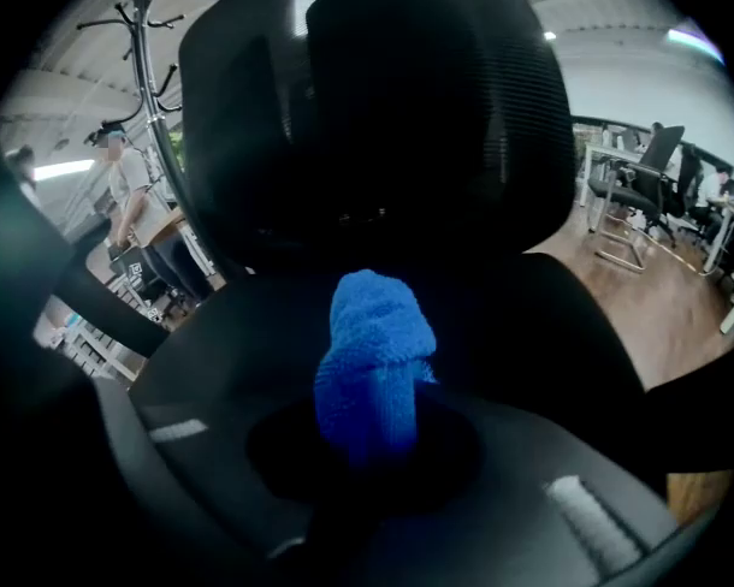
What distance is the blue cloth at <376, 322> from the camera at? Tell me briefly.
Answer: Roughly 7.9 cm from the viewpoint.
distance from camera to the surface at <291, 128>? Tell me briefly.
Answer: Roughly 12.2 cm from the viewpoint.
what is distance of the surface at <371, 403> to the camera
Answer in a sentence.
Answer: The surface at <371, 403> sits about 6.8 cm away.
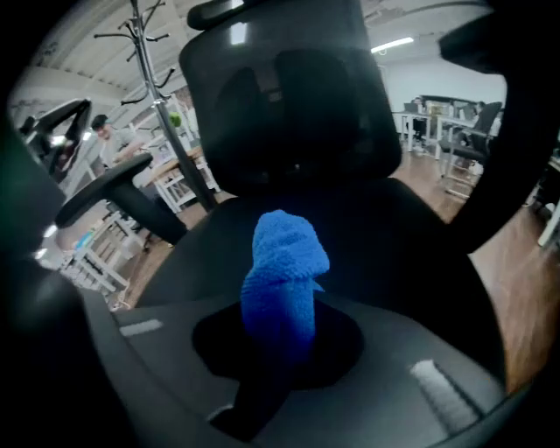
What distance is the chair seat at <402, 246> from the camera at? Tell me briefly.
Answer: Roughly 14.0 cm from the viewpoint.
distance from camera to the surface at <220, 157>? Tell me briefly.
Answer: Roughly 29.2 cm from the viewpoint.
what is distance of the surface at <262, 122> to the camera
Answer in a sentence.
Answer: The surface at <262, 122> sits about 23.1 cm away.
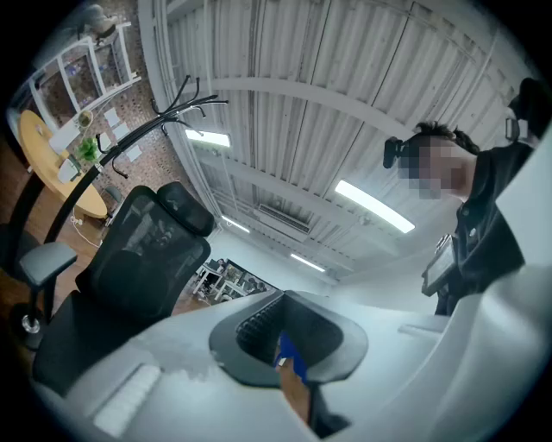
What distance is the surface at <247, 291> from the camera at? Tell me briefly.
Answer: Roughly 270.0 cm from the viewpoint.
distance from camera to the surface at <362, 286>? Tell me briefly.
Answer: Roughly 248.3 cm from the viewpoint.
what is distance of the surface at <244, 227> to the camera
Answer in a sentence.
Answer: The surface at <244, 227> sits about 391.1 cm away.
